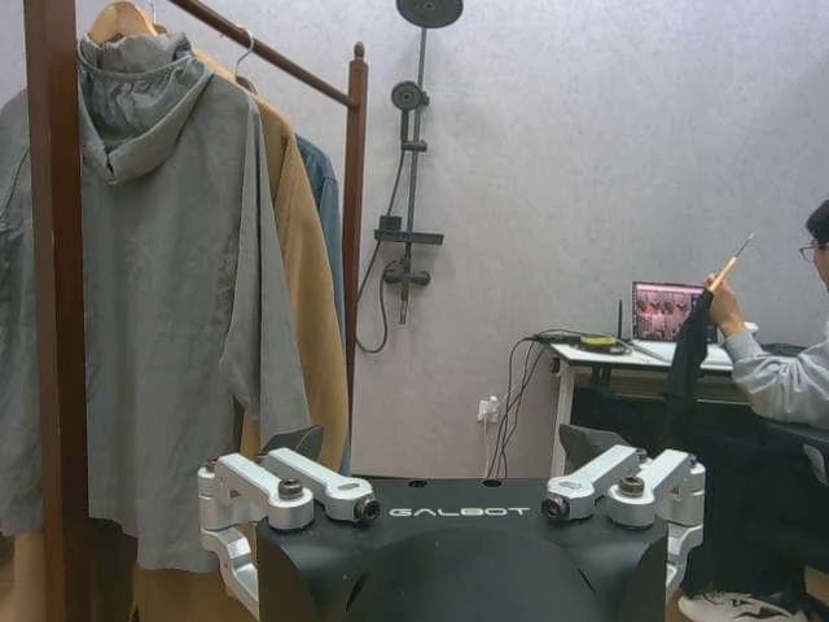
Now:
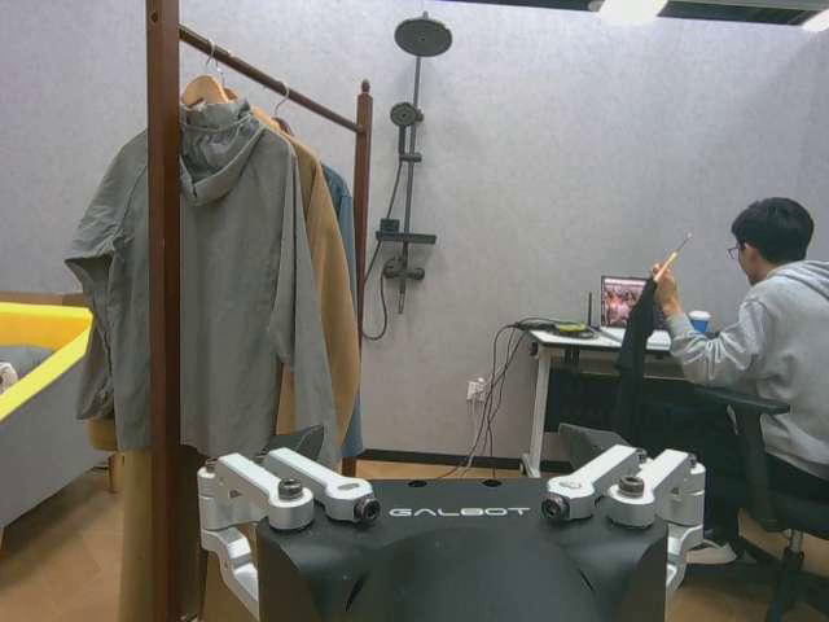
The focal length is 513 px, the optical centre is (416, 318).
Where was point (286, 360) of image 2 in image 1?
[249, 406]
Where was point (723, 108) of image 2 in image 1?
[771, 89]
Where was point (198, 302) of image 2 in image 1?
[121, 322]
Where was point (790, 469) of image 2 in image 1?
out of view
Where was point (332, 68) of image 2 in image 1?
[325, 44]
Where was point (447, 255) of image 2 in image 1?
[456, 258]
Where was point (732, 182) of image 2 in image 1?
[781, 174]
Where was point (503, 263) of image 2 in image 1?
[519, 267]
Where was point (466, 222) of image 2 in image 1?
[478, 220]
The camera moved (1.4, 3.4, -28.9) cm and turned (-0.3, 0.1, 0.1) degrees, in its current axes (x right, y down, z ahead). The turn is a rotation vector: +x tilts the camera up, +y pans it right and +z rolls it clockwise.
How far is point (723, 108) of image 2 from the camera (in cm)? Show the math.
Match in image 1: (771, 89)
Lens distortion: small
Corrected for the turn = (771, 89) rotated by (0.3, -0.1, -0.1) degrees = (770, 85)
Parallax in x = 770 - 723 = 47 px
Pixels from centre = 770 - 416 = 354 px
Depth = (focal length * move right - pixels from centre * move ahead) / parallax = (513 * 1.4 - 354 * (-28.9)) / 47 = (718.2 - (-10230.6)) / 47 = 10948.8 / 47 = 233.0 cm
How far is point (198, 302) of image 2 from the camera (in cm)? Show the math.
Match in image 1: (121, 322)
Lens distortion: small
Corrected for the turn = (121, 322) rotated by (0.3, -0.1, -0.1) degrees = (120, 320)
Parallax in x = 120 - 198 = -78 px
Pixels from centre = 120 - 416 = -296 px
Depth = (focal length * move right - pixels from centre * move ahead) / parallax = (513 * 1.4 - (-296) * (-28.9)) / (-78) = (718.2 - 8554.4) / (-78) = -7836.2 / (-78) = 100.5 cm
